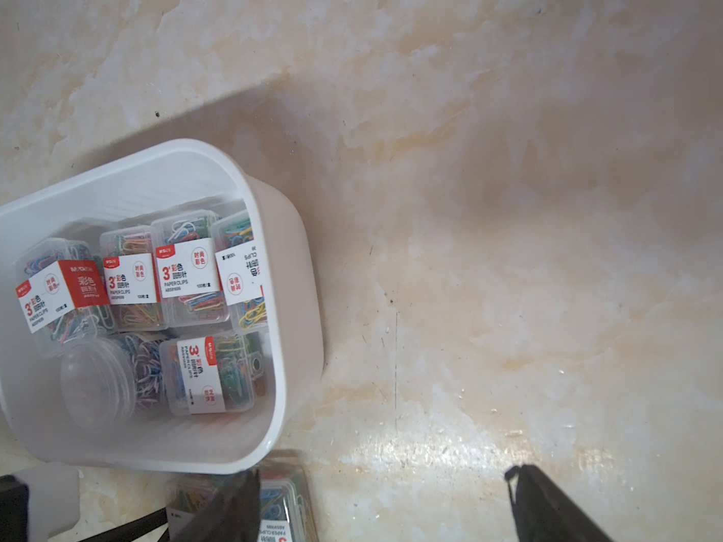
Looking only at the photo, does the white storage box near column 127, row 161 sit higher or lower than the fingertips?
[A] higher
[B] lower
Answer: A
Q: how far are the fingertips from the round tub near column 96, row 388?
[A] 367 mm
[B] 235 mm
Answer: B
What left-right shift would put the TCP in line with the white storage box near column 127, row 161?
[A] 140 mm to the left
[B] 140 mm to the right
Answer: A
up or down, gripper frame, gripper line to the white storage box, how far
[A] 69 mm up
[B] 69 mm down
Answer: A
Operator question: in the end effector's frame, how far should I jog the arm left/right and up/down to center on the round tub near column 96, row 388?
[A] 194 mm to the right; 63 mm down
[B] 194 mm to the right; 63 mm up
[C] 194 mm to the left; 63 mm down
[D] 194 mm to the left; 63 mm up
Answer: C
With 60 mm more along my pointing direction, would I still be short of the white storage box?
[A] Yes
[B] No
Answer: A
